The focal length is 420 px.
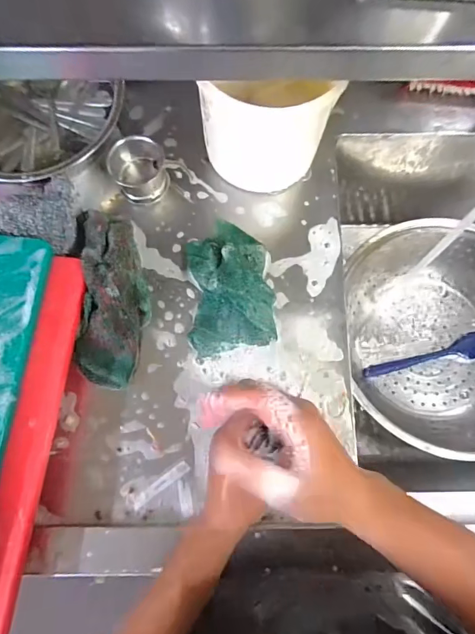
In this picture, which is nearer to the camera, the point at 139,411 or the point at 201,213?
the point at 139,411

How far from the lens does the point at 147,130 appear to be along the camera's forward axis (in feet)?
2.081

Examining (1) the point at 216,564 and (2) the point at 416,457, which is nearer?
(1) the point at 216,564

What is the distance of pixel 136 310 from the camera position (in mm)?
546

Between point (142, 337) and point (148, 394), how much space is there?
7.5cm

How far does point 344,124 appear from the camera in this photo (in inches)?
25.14

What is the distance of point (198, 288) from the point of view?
571 mm

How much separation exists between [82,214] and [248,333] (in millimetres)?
289

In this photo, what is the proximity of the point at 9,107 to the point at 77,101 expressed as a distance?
99 millimetres

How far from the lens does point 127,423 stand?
53.3 cm

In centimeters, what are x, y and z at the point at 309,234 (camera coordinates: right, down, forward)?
(10.2, -11.7, 60.0)

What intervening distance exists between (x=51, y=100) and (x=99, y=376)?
16.27 inches

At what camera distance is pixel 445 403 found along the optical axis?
33.13 inches

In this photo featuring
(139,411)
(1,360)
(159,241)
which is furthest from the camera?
(159,241)

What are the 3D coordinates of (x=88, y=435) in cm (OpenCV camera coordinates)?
(-18.8, 14.8, 53.1)

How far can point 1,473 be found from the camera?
461mm

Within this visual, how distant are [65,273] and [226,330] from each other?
0.216 m

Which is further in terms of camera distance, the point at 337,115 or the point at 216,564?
the point at 337,115

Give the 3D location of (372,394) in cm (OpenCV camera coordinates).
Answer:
(26.4, 15.0, 83.2)

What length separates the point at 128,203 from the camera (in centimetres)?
61.8

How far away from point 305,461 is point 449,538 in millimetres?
128

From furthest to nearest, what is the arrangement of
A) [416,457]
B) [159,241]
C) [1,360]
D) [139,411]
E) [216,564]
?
[416,457] → [159,241] → [139,411] → [1,360] → [216,564]

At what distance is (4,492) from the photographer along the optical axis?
1.508 feet
